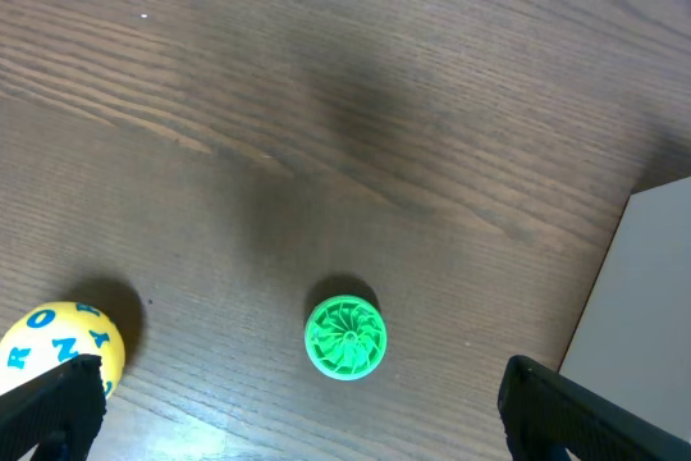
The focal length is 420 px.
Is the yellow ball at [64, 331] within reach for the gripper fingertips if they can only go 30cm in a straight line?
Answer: Yes.
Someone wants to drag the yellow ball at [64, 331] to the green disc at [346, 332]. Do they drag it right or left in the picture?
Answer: Right.
